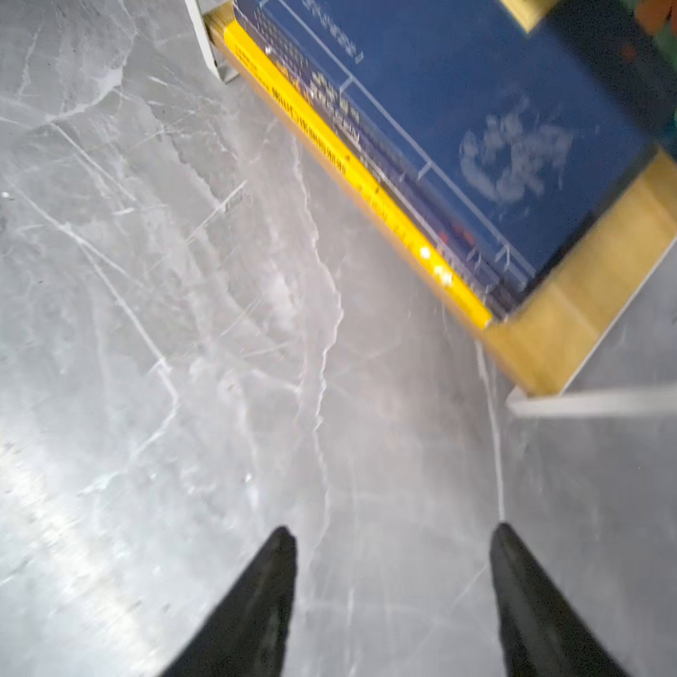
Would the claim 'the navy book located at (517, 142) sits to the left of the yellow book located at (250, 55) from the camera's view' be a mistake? yes
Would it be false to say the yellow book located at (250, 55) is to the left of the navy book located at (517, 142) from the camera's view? no
